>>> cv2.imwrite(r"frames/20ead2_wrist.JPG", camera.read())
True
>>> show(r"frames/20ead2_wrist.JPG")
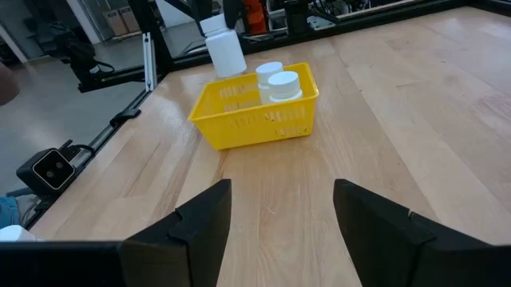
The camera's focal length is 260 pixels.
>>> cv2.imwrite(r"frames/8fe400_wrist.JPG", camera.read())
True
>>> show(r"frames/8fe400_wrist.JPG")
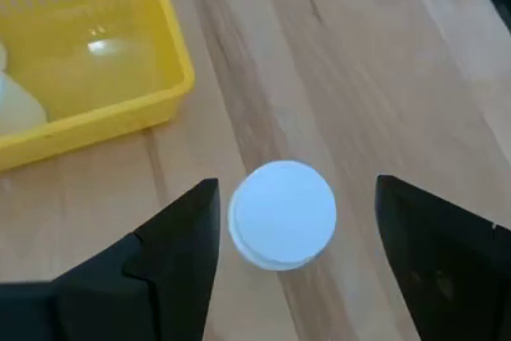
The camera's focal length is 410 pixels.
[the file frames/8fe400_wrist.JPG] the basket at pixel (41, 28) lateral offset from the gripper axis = left by 13.5 cm
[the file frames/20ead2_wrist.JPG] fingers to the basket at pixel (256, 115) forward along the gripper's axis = 19.6 cm
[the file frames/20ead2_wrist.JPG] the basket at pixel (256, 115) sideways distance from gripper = left by 1.2 cm
